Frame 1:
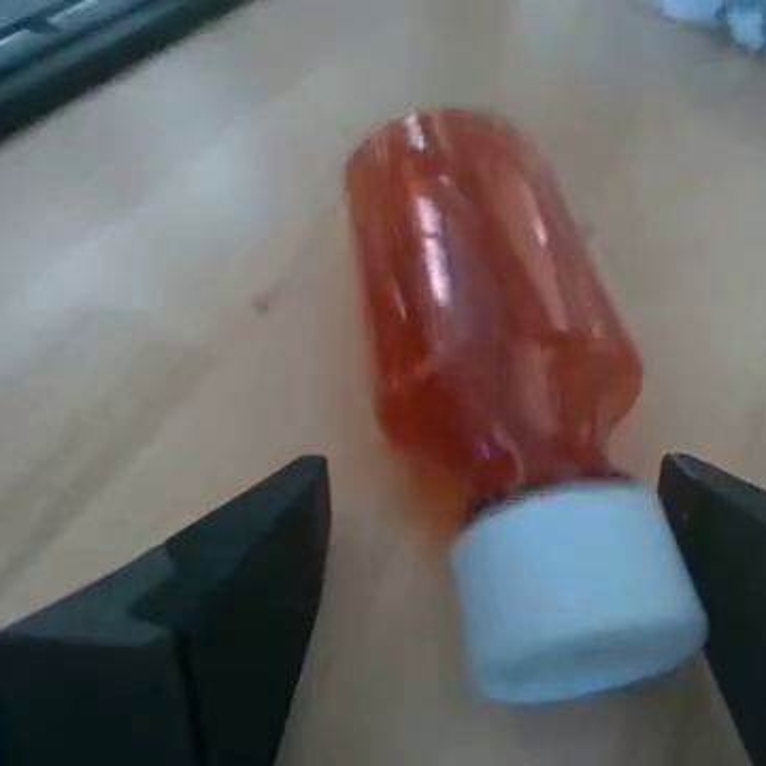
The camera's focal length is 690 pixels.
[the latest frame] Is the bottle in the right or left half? right
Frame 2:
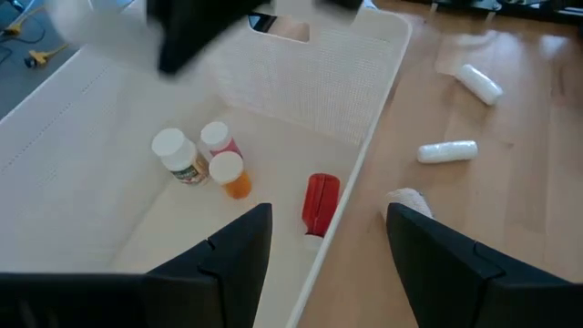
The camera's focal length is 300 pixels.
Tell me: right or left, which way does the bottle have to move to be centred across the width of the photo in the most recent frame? right
